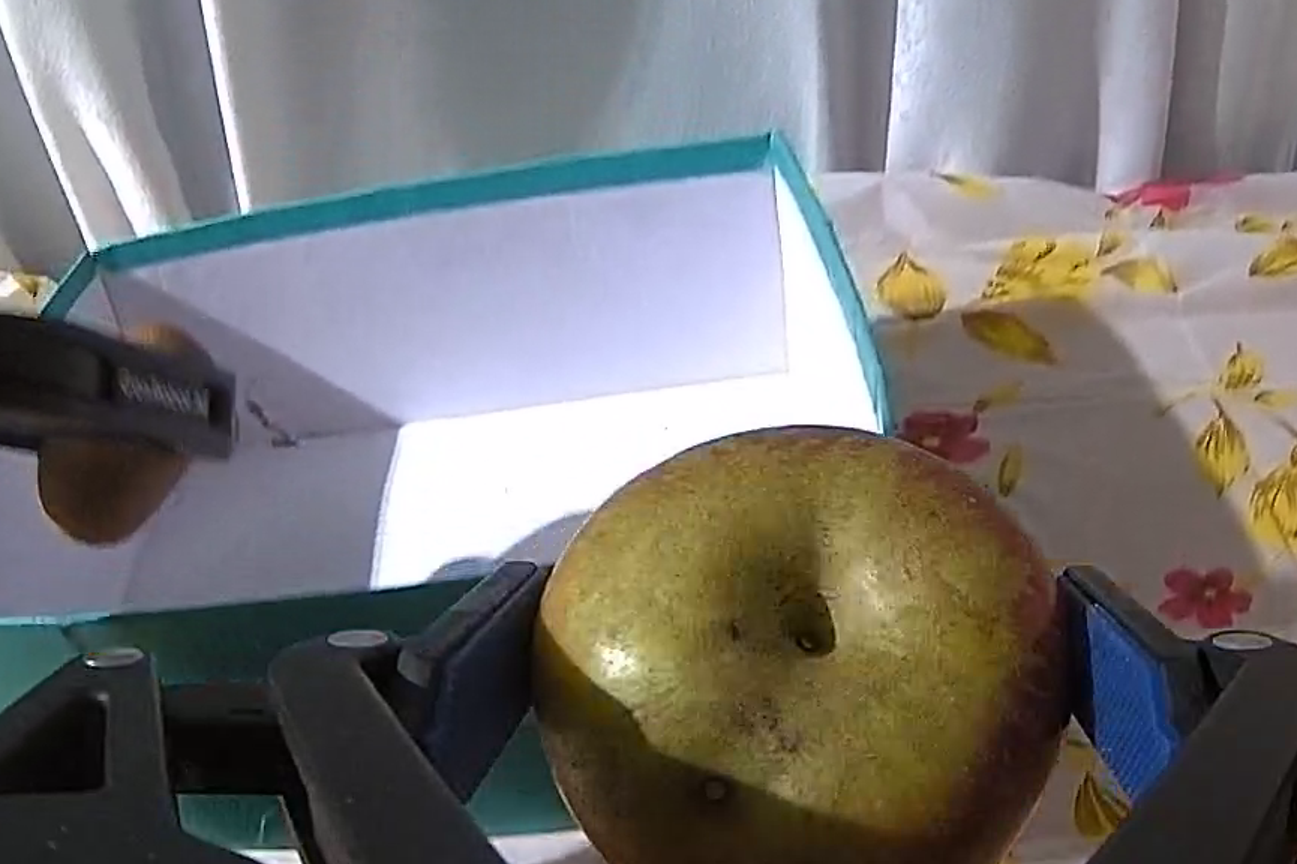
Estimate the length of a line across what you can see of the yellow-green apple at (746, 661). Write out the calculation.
True size ≈ 5.7 cm
Edges: (534, 661), (1065, 661)
Size in pixels = 1065 - 534 = 531 px
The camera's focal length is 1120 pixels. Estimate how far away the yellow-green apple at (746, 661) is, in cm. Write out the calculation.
Depth = focal length × true size / size in pixels = 1120 × 5.7 / 531 = 12.0 cm
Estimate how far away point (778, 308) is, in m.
0.45
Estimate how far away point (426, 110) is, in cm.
53.1
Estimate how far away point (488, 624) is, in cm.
11.2
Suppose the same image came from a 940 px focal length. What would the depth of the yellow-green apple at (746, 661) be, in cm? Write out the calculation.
Depth = focal length × true size / size in pixels = 940 × 5.7 / 531 = 10.1 cm
